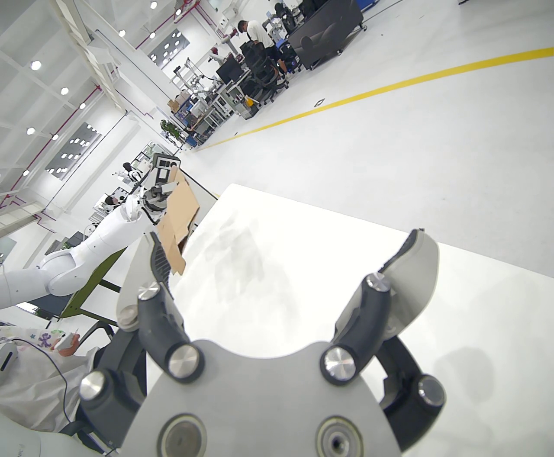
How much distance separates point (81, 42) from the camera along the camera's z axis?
3824 millimetres

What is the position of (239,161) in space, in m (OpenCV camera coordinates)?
(-0.528, -0.819, 3.077)

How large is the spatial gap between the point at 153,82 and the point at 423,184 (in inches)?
222.40

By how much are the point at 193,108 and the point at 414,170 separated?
502.7 centimetres

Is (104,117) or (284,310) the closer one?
(284,310)

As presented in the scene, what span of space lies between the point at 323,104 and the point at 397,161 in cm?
147.9

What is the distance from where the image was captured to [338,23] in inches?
100.44

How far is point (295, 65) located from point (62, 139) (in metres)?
6.097

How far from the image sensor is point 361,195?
3.979 feet

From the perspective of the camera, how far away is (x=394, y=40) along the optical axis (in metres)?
2.147

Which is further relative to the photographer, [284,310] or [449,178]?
[449,178]

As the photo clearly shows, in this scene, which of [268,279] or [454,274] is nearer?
[454,274]

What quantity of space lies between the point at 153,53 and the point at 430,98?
659.7cm

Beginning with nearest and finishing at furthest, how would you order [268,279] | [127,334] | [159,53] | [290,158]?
[127,334] < [268,279] < [290,158] < [159,53]

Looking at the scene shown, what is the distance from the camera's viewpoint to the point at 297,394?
0.166ft

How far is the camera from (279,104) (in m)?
3.369

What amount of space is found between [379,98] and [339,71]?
51.04 inches

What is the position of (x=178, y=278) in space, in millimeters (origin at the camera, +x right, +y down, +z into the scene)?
(-335, 218, 706)

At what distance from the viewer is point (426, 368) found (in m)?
0.189

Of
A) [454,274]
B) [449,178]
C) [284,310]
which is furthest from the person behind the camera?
[449,178]

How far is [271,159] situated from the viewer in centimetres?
234.5

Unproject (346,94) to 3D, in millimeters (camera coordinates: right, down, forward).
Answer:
(738, -1243, 2087)

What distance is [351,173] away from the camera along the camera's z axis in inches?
54.19
